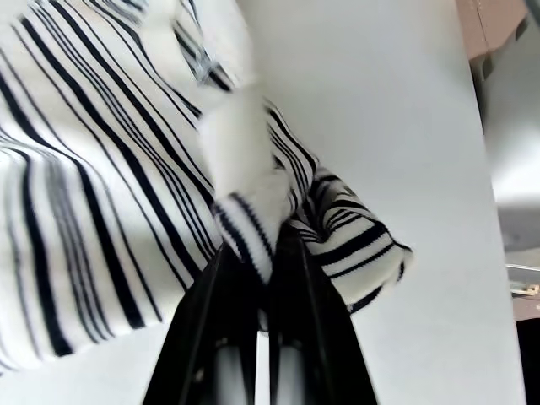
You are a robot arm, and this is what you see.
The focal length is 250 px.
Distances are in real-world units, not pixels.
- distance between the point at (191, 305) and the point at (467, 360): 169 millimeters
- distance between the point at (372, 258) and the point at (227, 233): 52 millimeters
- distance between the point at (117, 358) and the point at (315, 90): 196 millimeters
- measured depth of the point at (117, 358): 110 millimeters
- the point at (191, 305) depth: 61 millimeters
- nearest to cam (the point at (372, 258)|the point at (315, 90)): The point at (372, 258)
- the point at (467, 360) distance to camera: 146 millimeters
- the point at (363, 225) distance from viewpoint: 94 millimeters
